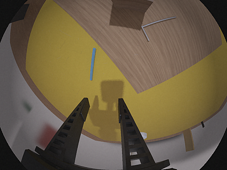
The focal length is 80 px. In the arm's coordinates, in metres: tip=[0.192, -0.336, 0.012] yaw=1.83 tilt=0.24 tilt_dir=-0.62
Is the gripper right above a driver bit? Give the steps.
Driver bit: pixel (92, 63)
Going straight down, the gripper lands at: (111, 78)
Gap right in the picture: about -0.035 m
Gap up in the picture: about 0.032 m
Picture right, in the arm's axes = (cos(yaw), sin(yaw)) = (cos(1.83), sin(1.83)) = (-0.256, 0.967)
Picture up, in the arm's axes = (-sin(yaw), cos(yaw)) = (-0.967, -0.256)
Move = gap right * picture right + gap up * picture up = -0.035 * (-0.256, 0.967) + 0.032 * (-0.967, -0.256) = (-0.022, -0.042) m
Target = tip + move = (0.192, -0.336) + (-0.022, -0.042) = (0.170, -0.378) m
Length of the move = sqrt((-0.022)^2 + (-0.042)^2) = 0.047 m
Lined up (within 0.02 m)? 0.047 >= 0.02, so no
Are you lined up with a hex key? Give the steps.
Hex key: pixel (154, 22)
Going straight down, the gripper lands at: (111, 78)
Gap right in the picture: about 0.060 m
Gap up in the picture: about 0.107 m
Picture right, in the arm's axes = (cos(yaw), sin(yaw)) = (cos(1.83), sin(1.83)) = (-0.256, 0.967)
Picture up, in the arm's axes = (-sin(yaw), cos(yaw)) = (-0.967, -0.256)
Move = gap right * picture right + gap up * picture up = 0.060 * (-0.256, 0.967) + 0.107 * (-0.967, -0.256) = (-0.119, 0.031) m
Target = tip + move = (0.192, -0.336) + (-0.119, 0.031) = (0.073, -0.305) m
Length of the move = sqrt((-0.119)^2 + 0.031^2) = 0.123 m
Lined up (within 0.02 m)? 0.123 >= 0.02, so no
